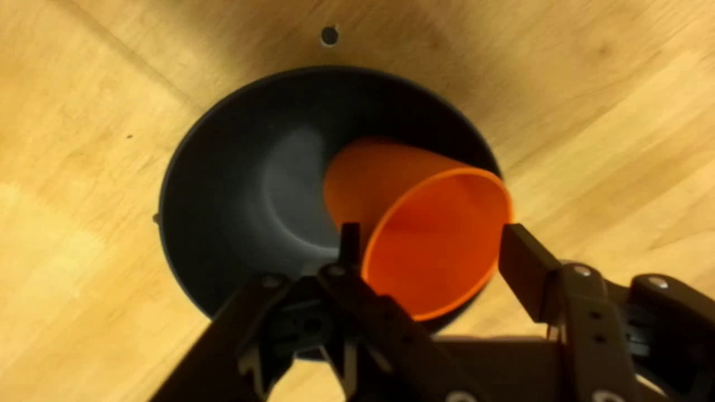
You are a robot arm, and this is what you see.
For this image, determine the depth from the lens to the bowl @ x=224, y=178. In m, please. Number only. 0.225
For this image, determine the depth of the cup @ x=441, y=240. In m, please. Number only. 0.217
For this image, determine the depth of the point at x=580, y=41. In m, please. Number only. 0.223
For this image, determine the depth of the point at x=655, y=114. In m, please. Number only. 0.244
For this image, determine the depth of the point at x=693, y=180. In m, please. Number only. 0.266
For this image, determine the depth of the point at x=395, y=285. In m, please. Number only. 0.204
